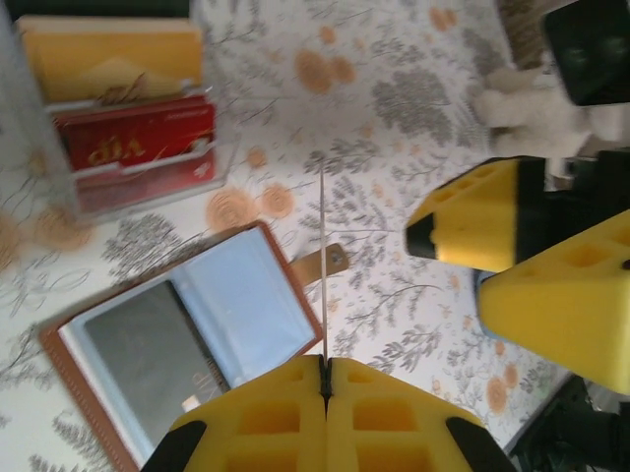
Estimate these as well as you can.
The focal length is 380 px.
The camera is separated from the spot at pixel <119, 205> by 0.23 m.
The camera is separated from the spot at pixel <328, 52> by 0.38 m.
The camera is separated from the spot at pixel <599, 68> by 0.14 m.
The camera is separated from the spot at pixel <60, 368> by 0.20 m.
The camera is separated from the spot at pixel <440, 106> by 0.49 m.
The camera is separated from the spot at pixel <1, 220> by 0.20 m.
